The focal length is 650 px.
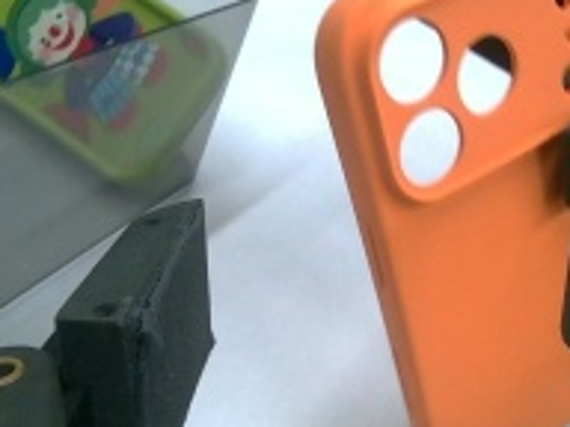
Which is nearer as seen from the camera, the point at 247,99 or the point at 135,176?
the point at 135,176

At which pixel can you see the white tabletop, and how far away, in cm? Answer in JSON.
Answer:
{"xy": [319, 375], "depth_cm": 25.5}

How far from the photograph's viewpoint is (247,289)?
0.904 ft

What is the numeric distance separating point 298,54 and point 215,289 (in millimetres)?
220

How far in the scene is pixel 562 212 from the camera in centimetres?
16.9

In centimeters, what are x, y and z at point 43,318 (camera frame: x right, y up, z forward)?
(-8.6, -3.8, 23.5)

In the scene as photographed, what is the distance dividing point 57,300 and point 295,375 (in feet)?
0.307

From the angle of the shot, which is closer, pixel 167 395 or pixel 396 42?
pixel 167 395

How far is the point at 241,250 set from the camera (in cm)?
29.1

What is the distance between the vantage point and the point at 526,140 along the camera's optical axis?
0.528 feet

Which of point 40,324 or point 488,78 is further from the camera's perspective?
point 488,78

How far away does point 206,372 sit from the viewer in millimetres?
239

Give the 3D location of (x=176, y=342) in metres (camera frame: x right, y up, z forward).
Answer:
(-0.014, -0.017, 0.083)

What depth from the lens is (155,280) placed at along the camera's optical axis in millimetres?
78

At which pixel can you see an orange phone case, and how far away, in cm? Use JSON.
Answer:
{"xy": [467, 226], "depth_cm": 15.7}

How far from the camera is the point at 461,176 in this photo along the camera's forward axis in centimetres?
15.1

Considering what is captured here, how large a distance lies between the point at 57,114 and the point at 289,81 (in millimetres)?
237

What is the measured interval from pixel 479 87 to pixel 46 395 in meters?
0.480

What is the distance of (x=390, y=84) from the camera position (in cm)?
45.1
